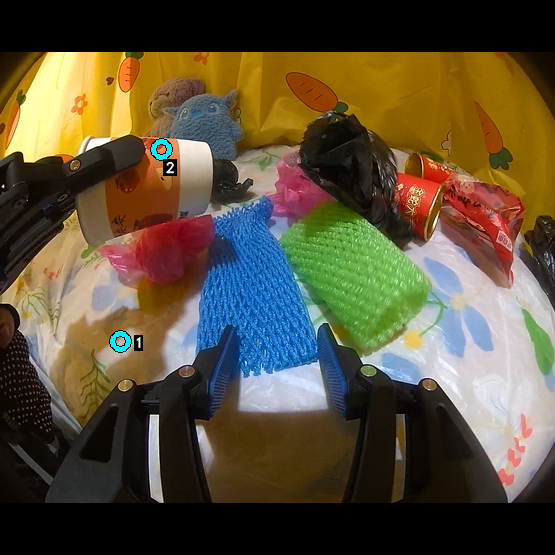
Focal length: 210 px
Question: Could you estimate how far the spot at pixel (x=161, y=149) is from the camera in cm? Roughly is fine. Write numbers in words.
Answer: Nine centimetres.

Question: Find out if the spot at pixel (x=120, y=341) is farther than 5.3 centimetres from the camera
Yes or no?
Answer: Yes.

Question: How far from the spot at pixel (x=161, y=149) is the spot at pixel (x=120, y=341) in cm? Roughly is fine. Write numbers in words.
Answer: Fourteen centimetres.

